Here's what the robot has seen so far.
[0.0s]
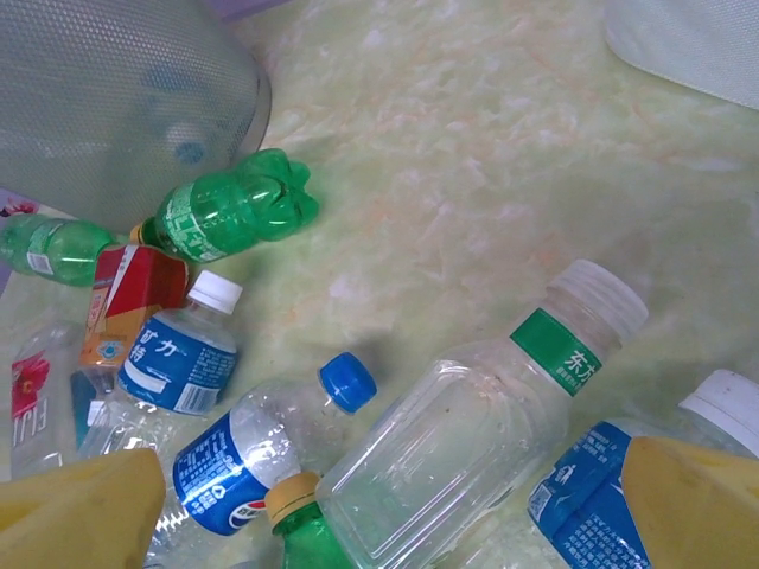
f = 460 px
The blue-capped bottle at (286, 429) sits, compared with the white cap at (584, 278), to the left in the photo.
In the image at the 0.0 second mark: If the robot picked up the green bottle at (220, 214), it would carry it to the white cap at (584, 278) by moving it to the right in the frame.
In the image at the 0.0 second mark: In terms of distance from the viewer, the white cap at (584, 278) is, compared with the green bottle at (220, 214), closer.
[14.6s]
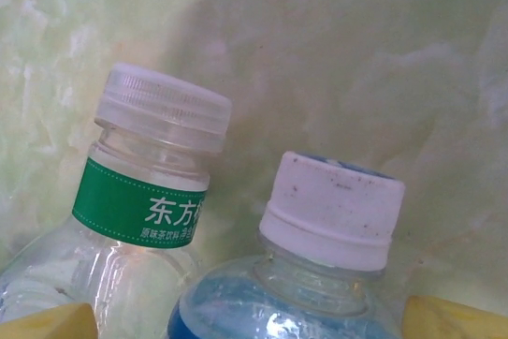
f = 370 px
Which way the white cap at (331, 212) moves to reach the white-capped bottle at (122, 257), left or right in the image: left.
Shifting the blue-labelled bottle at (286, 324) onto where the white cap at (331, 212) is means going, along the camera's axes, 0.01 metres to the right, 0.02 metres up and 0.00 metres forward.
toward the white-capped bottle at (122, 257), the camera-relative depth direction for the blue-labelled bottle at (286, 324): farther
